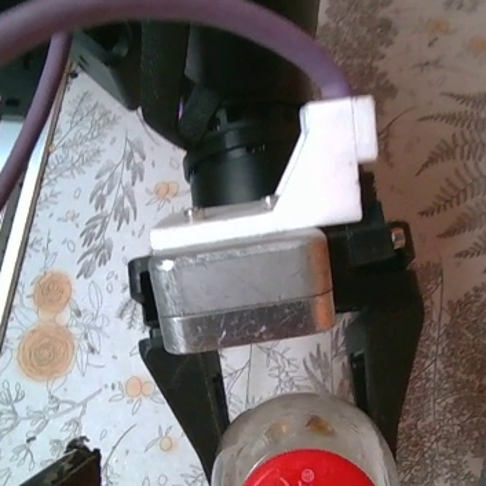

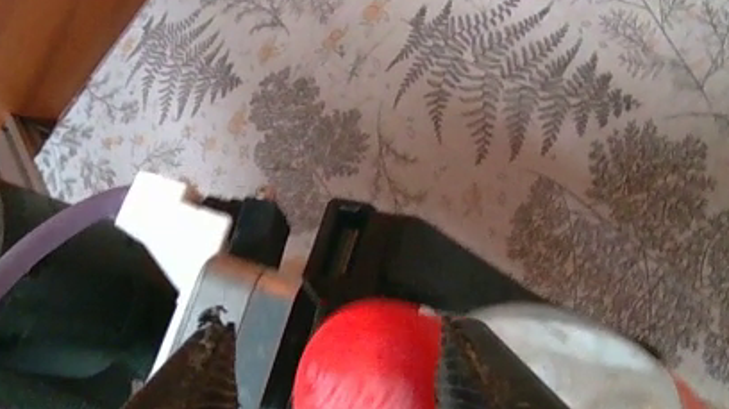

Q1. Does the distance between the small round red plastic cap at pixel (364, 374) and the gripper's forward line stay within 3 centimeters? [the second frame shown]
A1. Yep.

